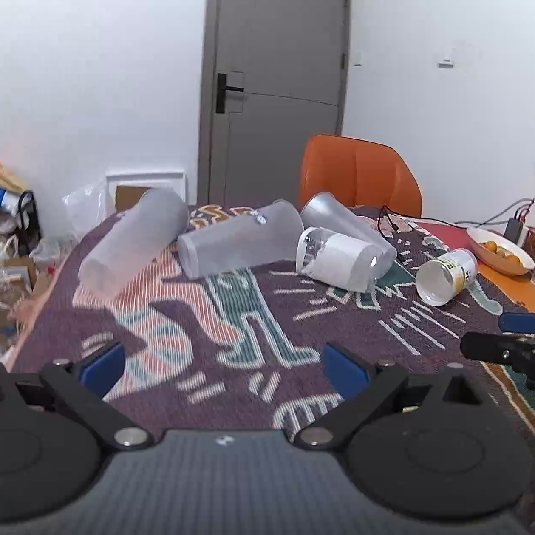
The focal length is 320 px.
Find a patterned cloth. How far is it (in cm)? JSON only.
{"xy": [224, 350], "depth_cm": 29.3}
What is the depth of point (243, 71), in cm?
152.1
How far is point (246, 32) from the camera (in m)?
1.404
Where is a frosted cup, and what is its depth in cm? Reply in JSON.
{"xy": [259, 237], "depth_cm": 40.3}
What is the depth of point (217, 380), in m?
0.259
